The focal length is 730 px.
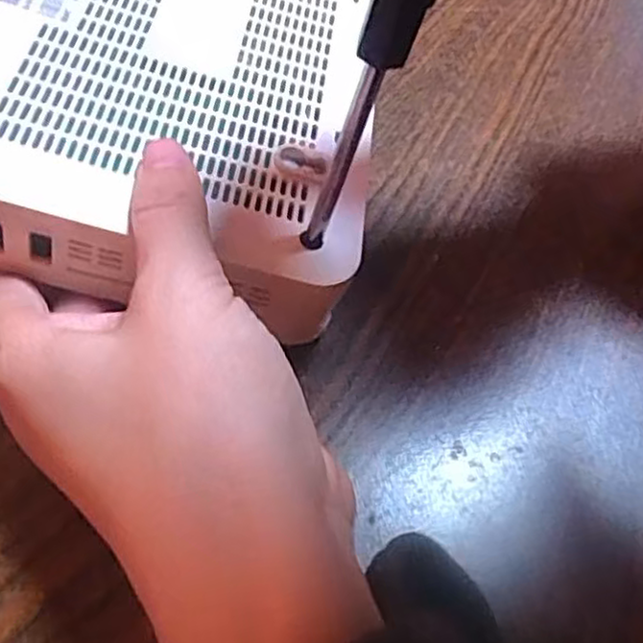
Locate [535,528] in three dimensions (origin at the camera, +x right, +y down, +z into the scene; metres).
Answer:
(0.056, 0.053, 0.202)

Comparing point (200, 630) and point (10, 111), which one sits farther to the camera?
point (10, 111)

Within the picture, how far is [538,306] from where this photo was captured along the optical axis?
23.4cm

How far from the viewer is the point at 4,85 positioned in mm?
184

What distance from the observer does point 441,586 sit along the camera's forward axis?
192mm

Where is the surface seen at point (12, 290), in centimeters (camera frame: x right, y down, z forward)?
(-7.9, -0.9, 18.1)

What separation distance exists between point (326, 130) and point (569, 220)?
0.10m

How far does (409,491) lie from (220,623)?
0.09 meters

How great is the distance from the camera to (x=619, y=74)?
0.947ft

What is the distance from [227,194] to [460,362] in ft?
0.28

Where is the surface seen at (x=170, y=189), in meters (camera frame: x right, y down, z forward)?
(-0.036, -0.032, 0.170)

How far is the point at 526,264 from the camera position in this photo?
0.24 m

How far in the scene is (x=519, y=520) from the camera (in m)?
0.20

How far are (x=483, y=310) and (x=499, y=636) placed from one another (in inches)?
3.61

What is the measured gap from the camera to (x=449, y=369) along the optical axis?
0.22m

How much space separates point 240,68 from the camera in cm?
21.6

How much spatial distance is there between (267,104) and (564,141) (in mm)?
120

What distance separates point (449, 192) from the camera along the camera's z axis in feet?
0.83

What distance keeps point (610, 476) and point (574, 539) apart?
0.02 meters
